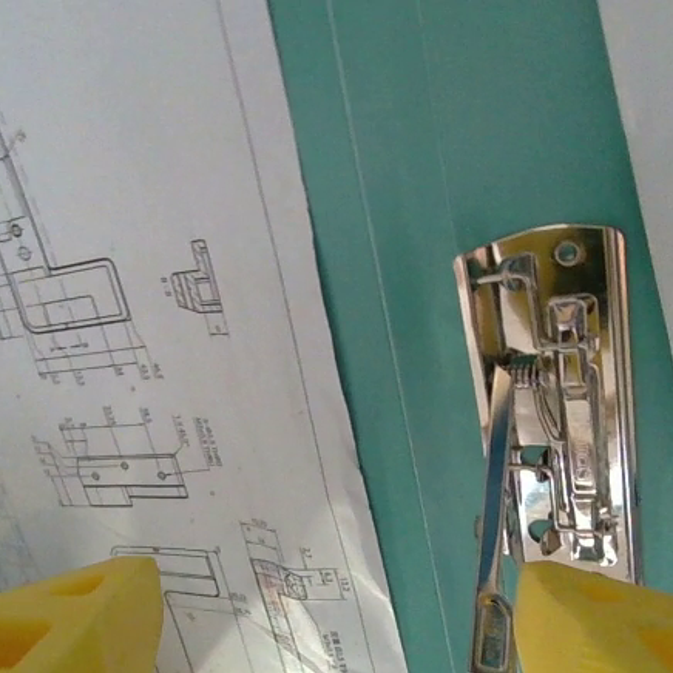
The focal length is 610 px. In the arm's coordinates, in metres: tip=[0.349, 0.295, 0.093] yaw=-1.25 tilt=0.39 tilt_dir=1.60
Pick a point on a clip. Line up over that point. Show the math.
Clip: at (558, 402)
Where the gripper would land: (445, 403)
Offset right in the picture: about 0.028 m
Offset up in the picture: about 0.010 m
Picture right, in the arm's axes = (cos(yaw), sin(yaw)) = (cos(-1.25), sin(-1.25)) = (0.315, -0.949)
Picture up, in the arm's axes = (-sin(yaw), cos(yaw)) = (0.949, 0.315)
Move = offset right * picture right + offset up * picture up = 0.028 * (0.315, -0.949) + 0.010 * (0.949, 0.315) = (0.018, -0.023) m
Goal = tip + move = (0.349, 0.295) + (0.018, -0.023) = (0.367, 0.272) m
Length of the move = sqrt(0.018^2 + (-0.023)^2) = 0.029 m
Lined up before the move (within 0.02 m)? 0.029 >= 0.02, so no
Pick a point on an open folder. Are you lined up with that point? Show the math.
Open folder: at (426, 186)
Where the gripper would land: (445, 403)
Offset right in the picture: about -0.008 m
Offset up in the picture: about 0.055 m
Picture right, in the arm's axes = (cos(yaw), sin(yaw)) = (cos(-1.25), sin(-1.25)) = (0.315, -0.949)
Picture up, in the arm's axes = (-sin(yaw), cos(yaw)) = (0.949, 0.315)
Move = offset right * picture right + offset up * picture up = -0.008 * (0.315, -0.949) + 0.055 * (0.949, 0.315) = (0.050, 0.025) m
Goal = tip + move = (0.349, 0.295) + (0.050, 0.025) = (0.399, 0.320) m
Length of the move = sqrt(0.050^2 + 0.025^2) = 0.056 m
Lined up (within 0.02 m)? 0.056 >= 0.02, so no
